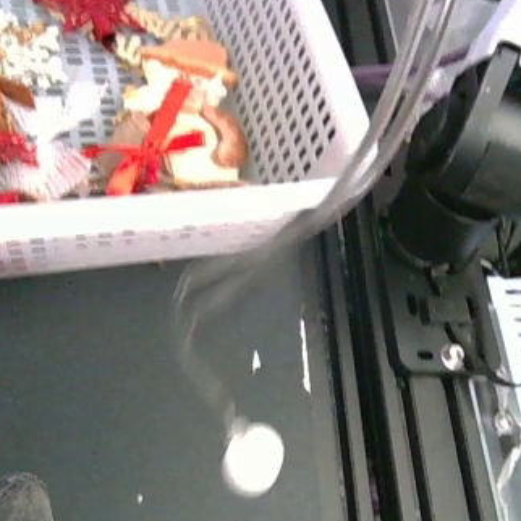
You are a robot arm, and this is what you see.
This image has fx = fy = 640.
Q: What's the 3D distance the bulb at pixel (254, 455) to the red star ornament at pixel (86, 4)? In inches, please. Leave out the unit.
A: 13.3
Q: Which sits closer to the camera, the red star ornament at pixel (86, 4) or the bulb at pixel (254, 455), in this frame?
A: bulb
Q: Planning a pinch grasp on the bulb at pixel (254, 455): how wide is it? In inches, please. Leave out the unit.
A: 1.2
